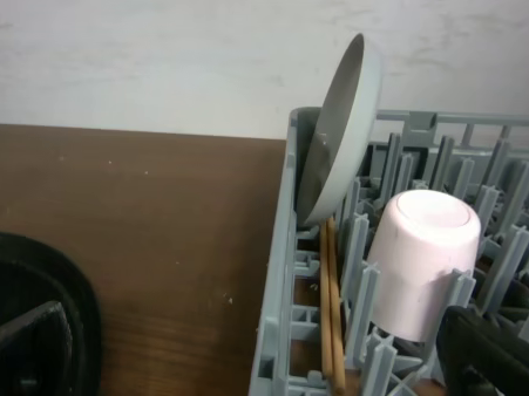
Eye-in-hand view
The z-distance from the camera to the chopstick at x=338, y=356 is 245 mm.
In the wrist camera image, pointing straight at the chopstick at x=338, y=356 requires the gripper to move down.
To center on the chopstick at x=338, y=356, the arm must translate right.
